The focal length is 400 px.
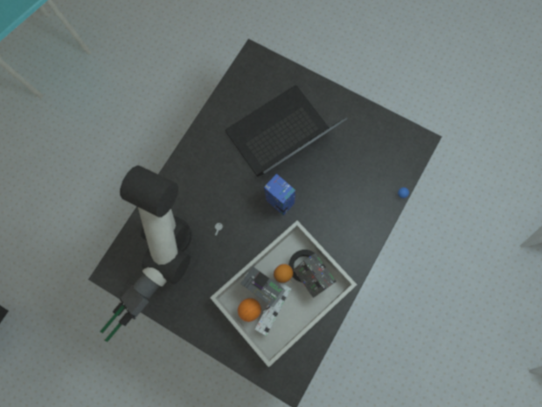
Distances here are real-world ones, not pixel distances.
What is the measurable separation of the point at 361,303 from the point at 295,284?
0.745 meters

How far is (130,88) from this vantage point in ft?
7.824

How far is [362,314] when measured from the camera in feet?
6.592

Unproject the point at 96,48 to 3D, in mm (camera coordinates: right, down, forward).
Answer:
(-1040, -920, 2461)

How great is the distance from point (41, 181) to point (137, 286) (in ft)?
4.386

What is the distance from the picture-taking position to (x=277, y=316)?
139.5 centimetres

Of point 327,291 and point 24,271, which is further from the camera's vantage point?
point 24,271

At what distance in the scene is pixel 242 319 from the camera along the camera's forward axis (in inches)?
52.80

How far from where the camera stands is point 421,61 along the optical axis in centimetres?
235.5

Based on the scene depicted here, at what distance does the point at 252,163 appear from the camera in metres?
1.534

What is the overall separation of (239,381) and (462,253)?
1.318m

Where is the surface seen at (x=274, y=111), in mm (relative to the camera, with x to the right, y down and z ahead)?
(16, -357, 1584)

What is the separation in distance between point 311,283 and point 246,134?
630mm

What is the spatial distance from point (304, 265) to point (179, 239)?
440 mm

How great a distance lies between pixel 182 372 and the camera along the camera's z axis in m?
1.974

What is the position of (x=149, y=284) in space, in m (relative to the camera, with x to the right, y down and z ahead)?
(-0.395, 0.266, 1.302)

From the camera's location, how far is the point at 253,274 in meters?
1.323

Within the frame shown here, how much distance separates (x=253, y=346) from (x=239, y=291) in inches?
8.10

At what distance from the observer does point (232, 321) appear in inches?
52.28
